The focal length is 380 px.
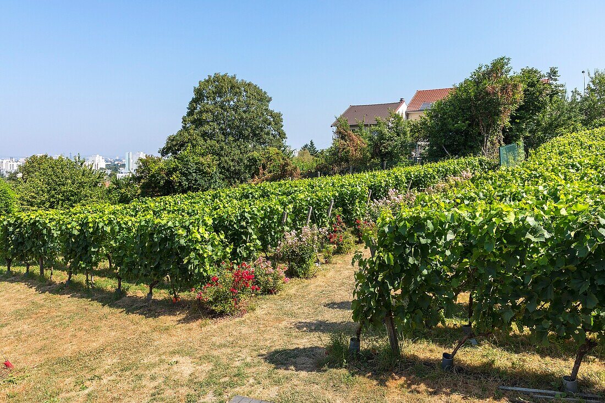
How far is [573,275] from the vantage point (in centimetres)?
348

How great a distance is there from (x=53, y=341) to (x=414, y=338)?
240 inches

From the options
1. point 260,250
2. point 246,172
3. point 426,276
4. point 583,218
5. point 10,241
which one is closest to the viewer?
point 583,218

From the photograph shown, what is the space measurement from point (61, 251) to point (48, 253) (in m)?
1.05

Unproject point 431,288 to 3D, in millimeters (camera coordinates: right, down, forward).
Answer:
(1455, 986, 4258)

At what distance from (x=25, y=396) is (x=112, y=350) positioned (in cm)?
124

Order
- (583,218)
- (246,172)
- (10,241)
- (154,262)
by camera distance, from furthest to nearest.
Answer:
(246,172) → (10,241) → (154,262) → (583,218)

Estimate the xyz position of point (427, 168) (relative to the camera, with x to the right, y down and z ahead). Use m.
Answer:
(5.84, -1.54, 17.62)

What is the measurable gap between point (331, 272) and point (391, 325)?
4.95 m

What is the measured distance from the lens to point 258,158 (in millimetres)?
29484

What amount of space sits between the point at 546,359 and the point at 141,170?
23981 mm

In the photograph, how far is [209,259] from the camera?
7.41m

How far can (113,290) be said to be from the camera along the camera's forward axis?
9250 mm

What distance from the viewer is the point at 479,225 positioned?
12.9 feet

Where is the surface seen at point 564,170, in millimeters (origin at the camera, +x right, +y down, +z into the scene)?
(5759, -690, 8312)

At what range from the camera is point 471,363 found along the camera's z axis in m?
4.40

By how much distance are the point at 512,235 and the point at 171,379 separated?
4.41 meters

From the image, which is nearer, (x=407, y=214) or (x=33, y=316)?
(x=407, y=214)

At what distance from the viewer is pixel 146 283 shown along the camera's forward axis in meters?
8.00

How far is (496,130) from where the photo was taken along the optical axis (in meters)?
26.1

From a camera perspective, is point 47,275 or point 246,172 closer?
point 47,275

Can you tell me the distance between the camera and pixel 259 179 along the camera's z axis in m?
28.9
